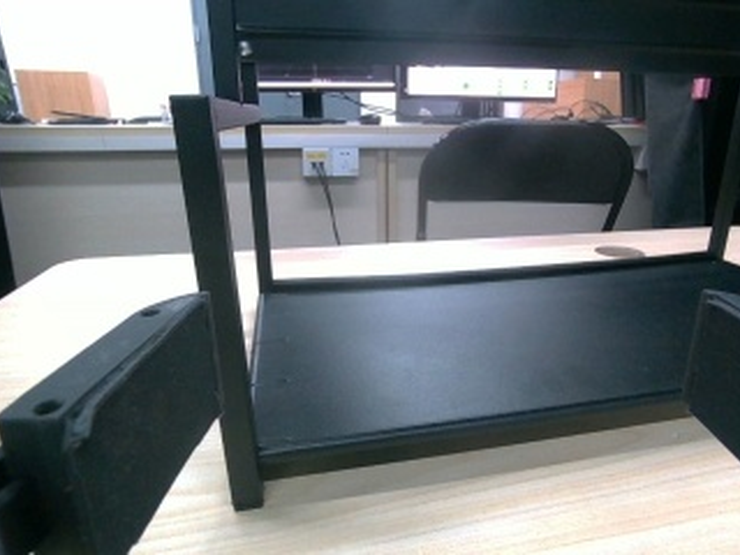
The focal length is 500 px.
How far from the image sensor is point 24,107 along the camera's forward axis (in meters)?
3.416

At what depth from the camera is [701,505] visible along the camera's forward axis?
0.681 ft

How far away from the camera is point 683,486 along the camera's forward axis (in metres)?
0.218

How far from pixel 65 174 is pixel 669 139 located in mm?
1726

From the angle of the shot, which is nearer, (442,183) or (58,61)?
(442,183)

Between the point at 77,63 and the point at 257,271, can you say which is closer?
the point at 257,271

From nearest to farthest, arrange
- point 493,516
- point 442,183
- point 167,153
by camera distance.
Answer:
point 493,516 < point 442,183 < point 167,153

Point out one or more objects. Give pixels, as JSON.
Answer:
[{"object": "rack post", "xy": [216, 287]}]

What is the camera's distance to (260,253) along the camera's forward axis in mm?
413

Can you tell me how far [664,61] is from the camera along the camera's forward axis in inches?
15.07

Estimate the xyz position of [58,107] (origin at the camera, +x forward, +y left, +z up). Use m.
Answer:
(3.403, 2.023, 1.111)

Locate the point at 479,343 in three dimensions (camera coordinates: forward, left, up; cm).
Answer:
(32.8, -7.3, -4.3)

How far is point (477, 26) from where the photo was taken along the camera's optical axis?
13.24 inches

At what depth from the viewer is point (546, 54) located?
14.09 inches

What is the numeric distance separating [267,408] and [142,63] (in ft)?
12.303

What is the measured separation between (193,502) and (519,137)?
3.187ft

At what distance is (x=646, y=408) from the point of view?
255 mm

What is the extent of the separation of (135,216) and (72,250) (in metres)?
0.201
